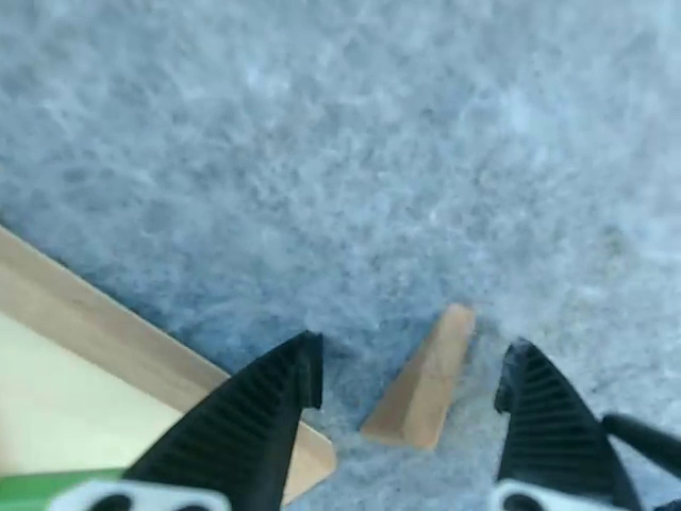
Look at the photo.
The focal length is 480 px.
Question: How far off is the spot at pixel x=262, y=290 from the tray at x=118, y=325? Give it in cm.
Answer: About 2.9 cm

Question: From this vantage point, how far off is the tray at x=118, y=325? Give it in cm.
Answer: About 9.6 cm

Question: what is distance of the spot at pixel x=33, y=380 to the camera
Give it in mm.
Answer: About 105 mm

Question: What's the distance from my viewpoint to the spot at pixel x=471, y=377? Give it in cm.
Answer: About 13.0 cm

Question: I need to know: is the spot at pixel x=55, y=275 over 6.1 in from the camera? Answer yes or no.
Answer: No

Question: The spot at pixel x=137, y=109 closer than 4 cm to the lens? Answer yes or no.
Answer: No

